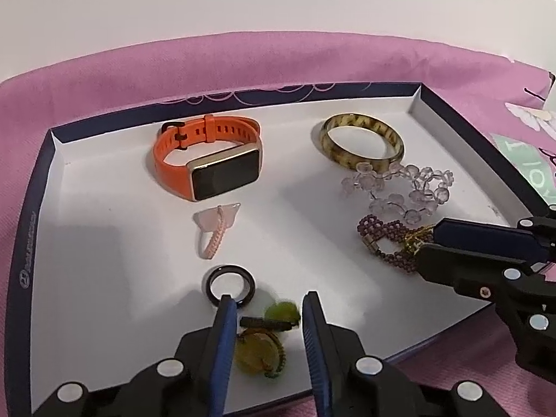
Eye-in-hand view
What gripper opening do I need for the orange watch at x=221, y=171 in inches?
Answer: Around 2.4 in
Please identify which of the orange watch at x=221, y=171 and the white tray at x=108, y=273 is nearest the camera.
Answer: The white tray
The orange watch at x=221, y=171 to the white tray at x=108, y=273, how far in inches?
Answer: Around 3.1 in
